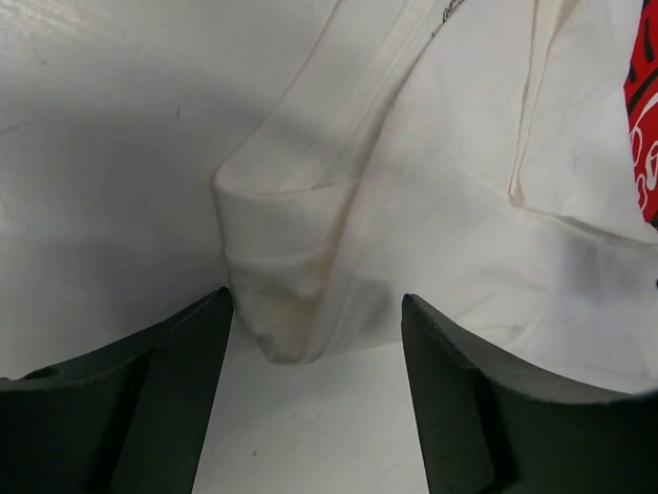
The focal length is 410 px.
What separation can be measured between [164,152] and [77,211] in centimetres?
3.0

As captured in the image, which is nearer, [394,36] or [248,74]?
[248,74]

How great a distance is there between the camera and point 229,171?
13.7cm

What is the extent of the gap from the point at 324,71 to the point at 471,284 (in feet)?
0.444

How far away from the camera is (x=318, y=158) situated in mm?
152

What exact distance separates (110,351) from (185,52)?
85 millimetres

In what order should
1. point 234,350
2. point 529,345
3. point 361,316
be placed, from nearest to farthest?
point 234,350, point 361,316, point 529,345

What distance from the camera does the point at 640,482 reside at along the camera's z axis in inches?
1.51

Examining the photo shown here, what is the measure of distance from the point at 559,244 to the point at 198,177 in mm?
220

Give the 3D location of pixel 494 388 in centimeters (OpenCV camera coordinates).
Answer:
(2.7, 2.3, 6.7)

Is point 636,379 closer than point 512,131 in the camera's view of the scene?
No

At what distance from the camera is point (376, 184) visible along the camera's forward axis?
168 mm

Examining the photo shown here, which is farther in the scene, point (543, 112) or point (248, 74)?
point (543, 112)

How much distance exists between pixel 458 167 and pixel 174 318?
139 mm

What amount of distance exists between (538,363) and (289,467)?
0.197 meters

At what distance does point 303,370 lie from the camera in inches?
7.23

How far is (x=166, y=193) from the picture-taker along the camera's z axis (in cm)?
12.9

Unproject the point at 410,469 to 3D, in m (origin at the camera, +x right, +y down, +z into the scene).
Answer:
(0.052, 0.141, 0.256)

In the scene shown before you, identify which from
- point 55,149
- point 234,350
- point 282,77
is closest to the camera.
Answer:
point 55,149

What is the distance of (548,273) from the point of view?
255 mm

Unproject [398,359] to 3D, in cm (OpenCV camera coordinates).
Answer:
(3.6, 5.9, 21.5)

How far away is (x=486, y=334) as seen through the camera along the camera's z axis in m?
0.237

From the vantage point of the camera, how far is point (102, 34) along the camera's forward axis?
0.108 m
